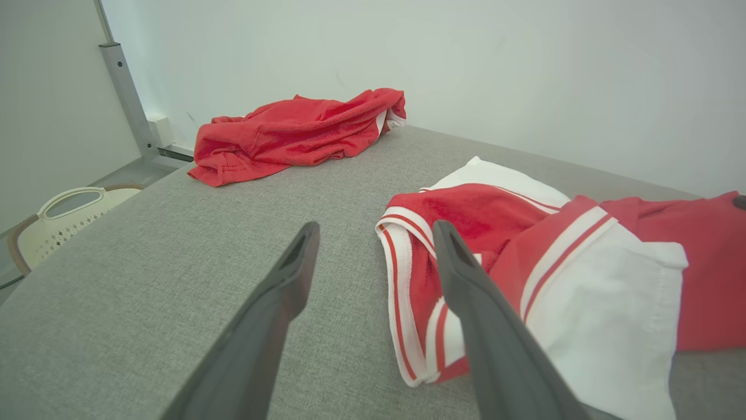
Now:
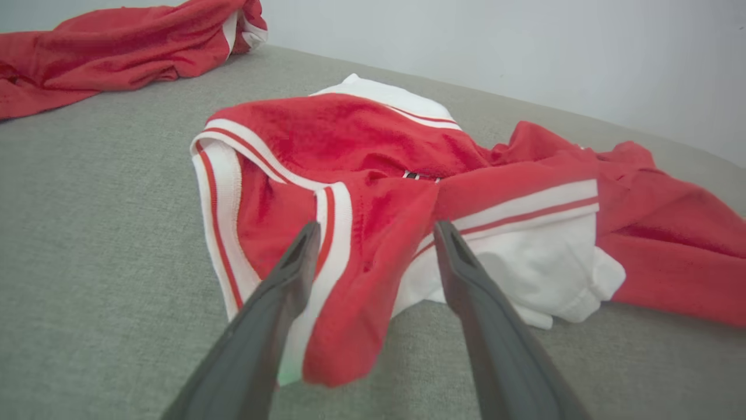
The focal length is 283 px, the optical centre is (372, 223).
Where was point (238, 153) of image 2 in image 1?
[411, 234]
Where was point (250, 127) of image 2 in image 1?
[421, 214]
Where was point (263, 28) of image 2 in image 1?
[403, 117]
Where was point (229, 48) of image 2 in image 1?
[378, 133]
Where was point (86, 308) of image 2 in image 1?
[309, 341]
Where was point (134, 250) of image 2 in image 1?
[337, 300]
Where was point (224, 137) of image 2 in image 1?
[403, 223]
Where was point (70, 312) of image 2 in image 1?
[299, 343]
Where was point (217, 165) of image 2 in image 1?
[396, 243]
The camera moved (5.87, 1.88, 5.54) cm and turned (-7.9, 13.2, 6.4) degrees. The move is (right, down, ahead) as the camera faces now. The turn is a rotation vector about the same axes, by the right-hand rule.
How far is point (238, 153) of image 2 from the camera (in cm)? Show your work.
Same point in image 1: (411, 234)
Lens distortion: small
Without the rotation = (411, 234) rotated by (7.9, -13.2, -6.4) degrees = (344, 194)
Shift in x = 344 - 238 = 106 px
Pixels from centre = 344 - 372 = -28 px
Depth = (focal length * move right - pixels from centre * move ahead) / shift = (283 * 5.87 - (-28) * 5.54) / 106 = (1661.21 - (-155.12)) / 106 = 1816.33 / 106 = 17.1 cm
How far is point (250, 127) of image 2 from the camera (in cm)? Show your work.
Same point in image 1: (421, 214)
Lens distortion: small
Without the rotation = (421, 214) rotated by (7.9, -13.2, -6.4) degrees = (352, 173)
Shift in x = 352 - 250 = 102 px
Pixels from centre = 352 - 372 = -20 px
Depth = (focal length * move right - pixels from centre * move ahead) / shift = (283 * 5.87 - (-20) * 5.54) / 102 = (1661.21 - (-110.8)) / 102 = 1772.01 / 102 = 17.4 cm
